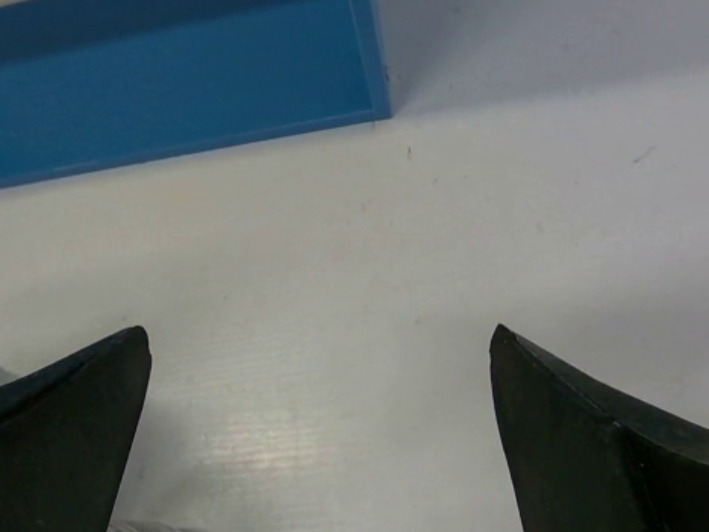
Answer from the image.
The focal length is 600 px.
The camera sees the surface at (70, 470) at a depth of 4 inches.
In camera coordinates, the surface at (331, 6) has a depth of 18 inches.
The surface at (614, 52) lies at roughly 16 inches from the camera.
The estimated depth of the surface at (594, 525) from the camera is 3 inches.
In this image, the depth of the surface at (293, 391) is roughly 14 inches.
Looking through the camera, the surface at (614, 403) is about 4 inches away.
